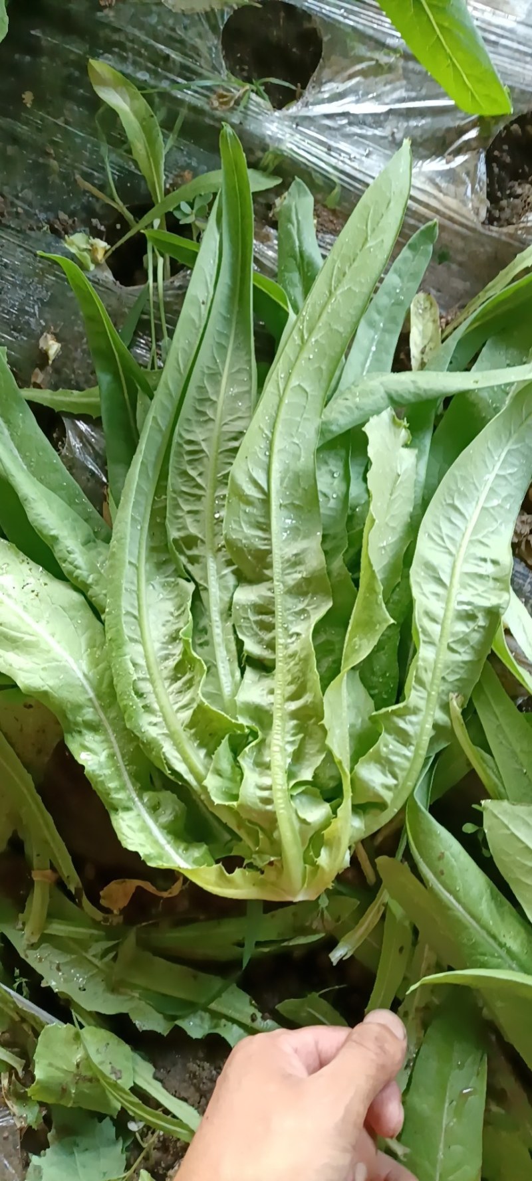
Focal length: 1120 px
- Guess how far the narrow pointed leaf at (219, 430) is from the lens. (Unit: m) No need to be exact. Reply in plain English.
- From the lens, the narrow pointed leaf at (219, 430) is about 0.52 meters away.
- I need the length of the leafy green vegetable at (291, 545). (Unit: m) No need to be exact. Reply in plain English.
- Taking its longest dimension, the leafy green vegetable at (291, 545) measures about 0.33 meters.
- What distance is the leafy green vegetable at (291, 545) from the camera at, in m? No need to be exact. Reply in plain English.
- Seen from the camera, the leafy green vegetable at (291, 545) lies at a depth of 0.49 meters.
